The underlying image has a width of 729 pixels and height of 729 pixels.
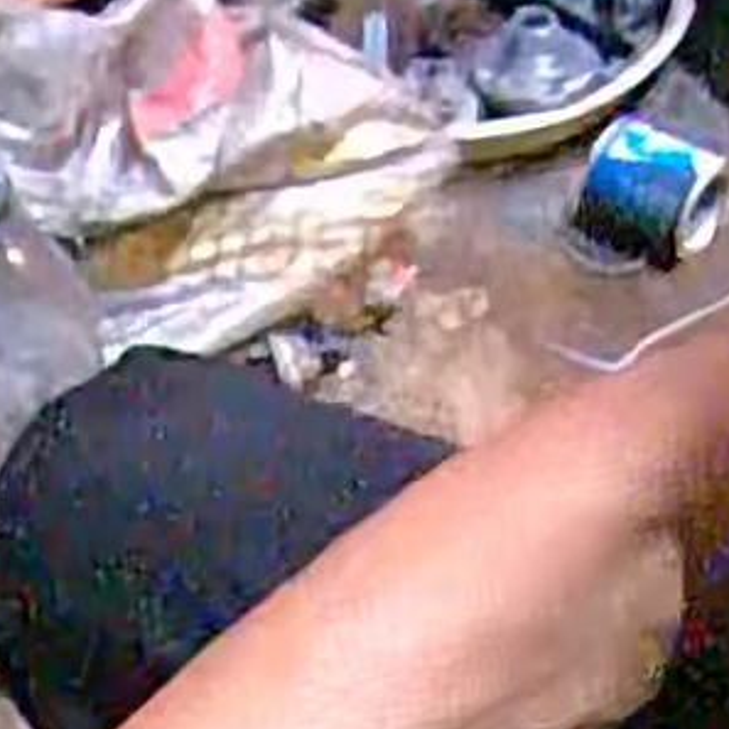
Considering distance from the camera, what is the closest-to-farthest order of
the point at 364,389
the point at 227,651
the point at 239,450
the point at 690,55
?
1. the point at 227,651
2. the point at 239,450
3. the point at 364,389
4. the point at 690,55

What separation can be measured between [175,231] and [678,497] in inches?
25.34

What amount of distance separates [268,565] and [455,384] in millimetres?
640

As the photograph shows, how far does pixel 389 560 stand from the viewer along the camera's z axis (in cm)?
35.7

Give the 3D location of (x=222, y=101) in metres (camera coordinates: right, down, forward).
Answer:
(-0.080, -0.147, 0.934)

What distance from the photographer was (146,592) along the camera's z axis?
448 mm

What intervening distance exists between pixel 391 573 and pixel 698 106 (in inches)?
36.01

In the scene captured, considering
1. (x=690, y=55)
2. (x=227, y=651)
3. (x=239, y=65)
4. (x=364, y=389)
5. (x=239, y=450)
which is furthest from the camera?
(x=690, y=55)

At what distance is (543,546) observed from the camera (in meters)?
0.356

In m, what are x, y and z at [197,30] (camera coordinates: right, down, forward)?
(-0.097, -0.194, 0.971)

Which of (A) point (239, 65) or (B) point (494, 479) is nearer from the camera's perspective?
(B) point (494, 479)

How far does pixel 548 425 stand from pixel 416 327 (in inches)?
27.63

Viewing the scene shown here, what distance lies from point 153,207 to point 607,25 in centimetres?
41.0

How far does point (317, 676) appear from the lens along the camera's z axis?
1.127ft

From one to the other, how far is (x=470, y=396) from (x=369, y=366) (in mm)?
80

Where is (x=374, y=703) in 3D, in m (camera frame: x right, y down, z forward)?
(0.002, 0.069, 0.340)

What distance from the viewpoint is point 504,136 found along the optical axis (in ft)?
3.702

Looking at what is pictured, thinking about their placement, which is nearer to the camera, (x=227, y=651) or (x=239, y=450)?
(x=227, y=651)

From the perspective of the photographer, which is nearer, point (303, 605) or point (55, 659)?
point (303, 605)

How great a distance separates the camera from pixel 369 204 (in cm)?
101.9

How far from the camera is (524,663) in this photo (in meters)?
0.352

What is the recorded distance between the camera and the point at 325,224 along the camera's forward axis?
3.264 ft

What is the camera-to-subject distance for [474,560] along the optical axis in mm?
354
